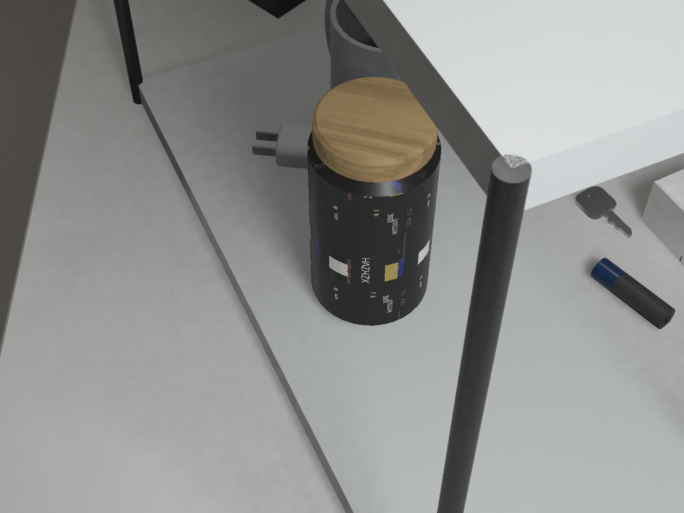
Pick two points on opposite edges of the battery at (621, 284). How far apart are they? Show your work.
Real size ≈ 5.1 cm
Opposite edges: (596, 265), (669, 320)
Size in pixels = √((669 - 596)² + (320 - 265)²) = 91 px
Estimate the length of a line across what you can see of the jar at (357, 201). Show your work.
Real size ≈ 6.2 cm
Opposite edges: (309, 201), (435, 201)
Size in pixels = 435 - 309 = 126 px
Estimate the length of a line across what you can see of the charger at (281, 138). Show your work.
Real size ≈ 2.5 cm
Opposite edges: (279, 165), (283, 124)
Size in pixels = √((283 - 279)² + (165 - 124)²) = 41 px
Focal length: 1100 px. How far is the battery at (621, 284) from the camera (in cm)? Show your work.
Depth = focal length × real size / size in pixels = 1100 × 5.1 / 91 = 61.6 cm
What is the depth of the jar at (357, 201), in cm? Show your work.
Depth = focal length × real size / size in pixels = 1100 × 6.2 / 126 = 54.1 cm
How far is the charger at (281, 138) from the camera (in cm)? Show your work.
Depth = focal length × real size / size in pixels = 1100 × 2.5 / 41 = 67.1 cm
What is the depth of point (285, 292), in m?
0.612
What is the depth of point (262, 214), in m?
0.649
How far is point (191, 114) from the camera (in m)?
0.701
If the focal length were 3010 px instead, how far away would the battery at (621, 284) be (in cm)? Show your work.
Depth = focal length × real size / size in pixels = 3010 × 5.1 / 91 = 168.7 cm
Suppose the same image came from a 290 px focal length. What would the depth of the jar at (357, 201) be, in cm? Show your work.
Depth = focal length × real size / size in pixels = 290 × 6.2 / 126 = 14.3 cm
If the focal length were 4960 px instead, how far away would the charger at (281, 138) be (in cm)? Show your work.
Depth = focal length × real size / size in pixels = 4960 × 2.5 / 41 = 302.4 cm
